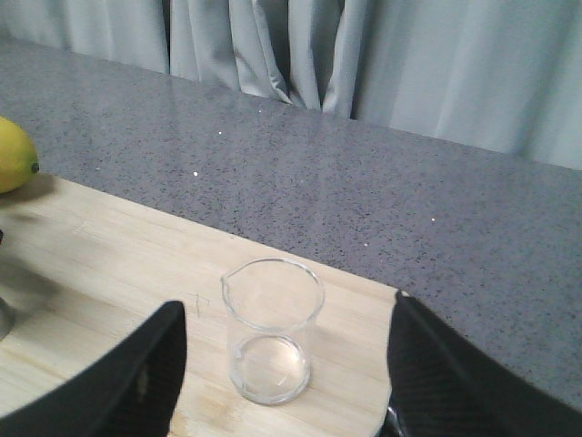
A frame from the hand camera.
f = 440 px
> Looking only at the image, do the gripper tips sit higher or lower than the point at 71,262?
Lower
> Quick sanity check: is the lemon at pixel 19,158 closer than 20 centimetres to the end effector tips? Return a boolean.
False
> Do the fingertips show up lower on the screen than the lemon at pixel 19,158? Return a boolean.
True
